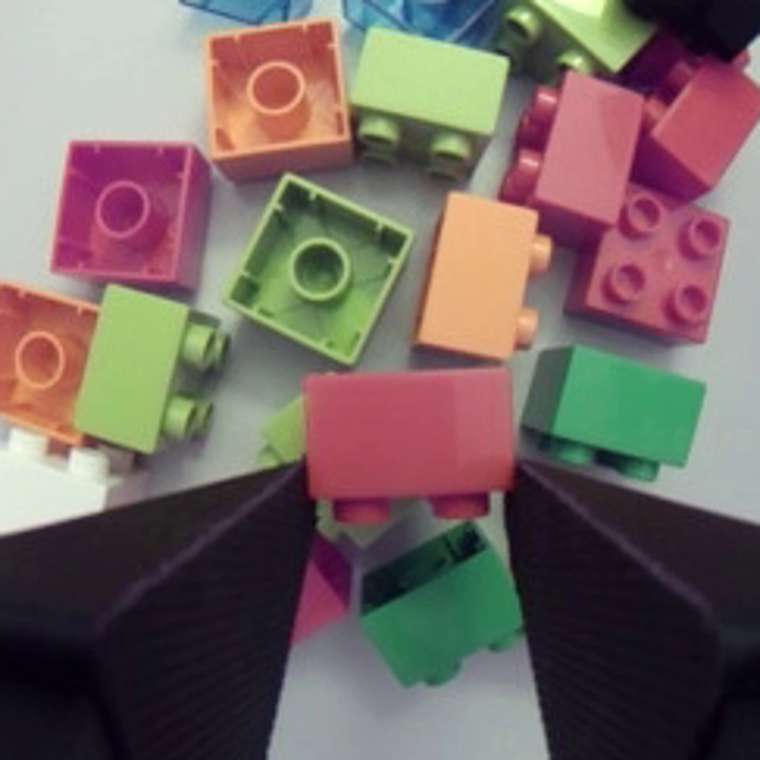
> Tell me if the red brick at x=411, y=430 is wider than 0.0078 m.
Yep
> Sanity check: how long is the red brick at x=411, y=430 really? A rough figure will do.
~0.03 m
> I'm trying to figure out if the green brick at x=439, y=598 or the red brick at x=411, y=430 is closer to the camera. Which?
The red brick
